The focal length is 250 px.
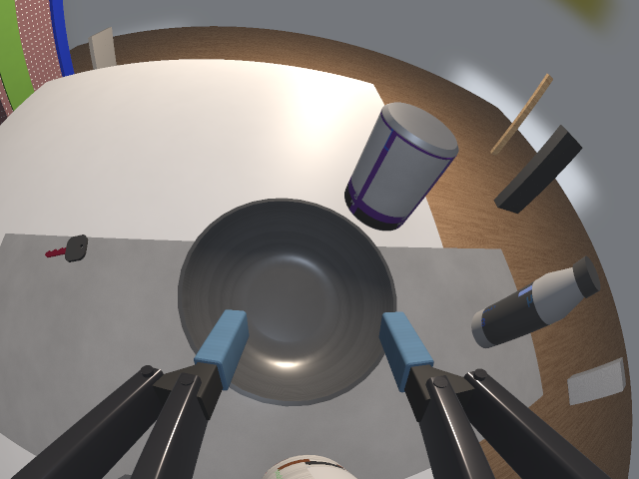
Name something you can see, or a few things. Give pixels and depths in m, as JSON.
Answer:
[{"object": "bowl", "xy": [290, 298], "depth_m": 0.188}, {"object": "key", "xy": [72, 249], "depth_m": 0.153}, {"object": "can", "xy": [398, 166], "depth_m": 0.184}, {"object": "bottle", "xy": [535, 304], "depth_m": 0.146}]

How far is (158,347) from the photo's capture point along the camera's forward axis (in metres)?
0.14

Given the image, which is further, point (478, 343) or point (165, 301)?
point (478, 343)

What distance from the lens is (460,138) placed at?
2.15m

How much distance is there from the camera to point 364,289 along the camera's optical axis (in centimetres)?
19.0

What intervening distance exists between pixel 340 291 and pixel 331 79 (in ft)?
1.49

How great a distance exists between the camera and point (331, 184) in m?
0.27

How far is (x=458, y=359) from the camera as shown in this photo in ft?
0.63

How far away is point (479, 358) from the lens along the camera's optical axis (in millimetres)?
197

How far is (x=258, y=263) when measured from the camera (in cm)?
19.6

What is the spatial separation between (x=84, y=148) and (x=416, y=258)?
0.44 m

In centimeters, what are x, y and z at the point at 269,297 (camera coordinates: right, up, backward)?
(-3.8, -4.4, -18.4)

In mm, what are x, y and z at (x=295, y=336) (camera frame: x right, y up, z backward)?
(-18, -70, -173)

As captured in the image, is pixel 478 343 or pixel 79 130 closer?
pixel 478 343

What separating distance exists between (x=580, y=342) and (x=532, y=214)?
50.81 inches

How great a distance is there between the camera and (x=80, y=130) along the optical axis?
23.3 centimetres

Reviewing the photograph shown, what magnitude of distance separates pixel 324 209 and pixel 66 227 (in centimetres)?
26.4

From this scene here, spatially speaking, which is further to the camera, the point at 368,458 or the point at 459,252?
the point at 459,252
